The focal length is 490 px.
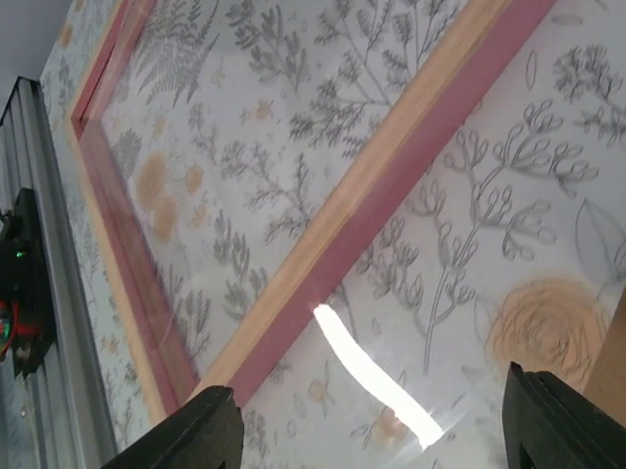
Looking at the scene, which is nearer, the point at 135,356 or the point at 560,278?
the point at 560,278

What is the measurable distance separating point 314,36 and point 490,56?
114 mm

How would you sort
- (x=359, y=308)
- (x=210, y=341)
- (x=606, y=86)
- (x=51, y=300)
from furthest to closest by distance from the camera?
(x=51, y=300) > (x=210, y=341) > (x=359, y=308) > (x=606, y=86)

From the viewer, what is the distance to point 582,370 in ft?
0.441

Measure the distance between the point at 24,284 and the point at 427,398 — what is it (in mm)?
426

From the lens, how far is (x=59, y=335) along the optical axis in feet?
1.382

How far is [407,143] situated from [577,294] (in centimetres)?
7.7

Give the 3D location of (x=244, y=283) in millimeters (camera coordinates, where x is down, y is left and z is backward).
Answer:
(26, 35, -259)

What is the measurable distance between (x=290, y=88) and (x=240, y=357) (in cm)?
13.8

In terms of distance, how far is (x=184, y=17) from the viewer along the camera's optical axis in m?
0.363

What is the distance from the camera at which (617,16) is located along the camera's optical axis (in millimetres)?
143

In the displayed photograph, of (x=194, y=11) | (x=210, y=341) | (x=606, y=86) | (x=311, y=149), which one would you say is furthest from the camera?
(x=194, y=11)

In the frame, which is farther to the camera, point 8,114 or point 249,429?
point 8,114

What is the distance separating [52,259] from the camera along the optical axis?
0.462 m

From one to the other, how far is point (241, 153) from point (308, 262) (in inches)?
4.29

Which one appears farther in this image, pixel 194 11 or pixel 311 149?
pixel 194 11

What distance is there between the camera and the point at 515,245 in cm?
15.6

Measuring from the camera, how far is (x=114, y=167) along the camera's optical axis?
16.05 inches

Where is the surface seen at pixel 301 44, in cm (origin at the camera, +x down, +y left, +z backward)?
(-9.9, 0.5, -25.7)

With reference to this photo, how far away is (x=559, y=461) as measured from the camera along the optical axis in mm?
64

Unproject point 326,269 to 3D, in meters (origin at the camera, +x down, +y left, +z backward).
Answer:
(0.015, -0.006, -0.201)

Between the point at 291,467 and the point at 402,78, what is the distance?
0.174 metres

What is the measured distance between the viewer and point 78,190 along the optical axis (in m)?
0.461
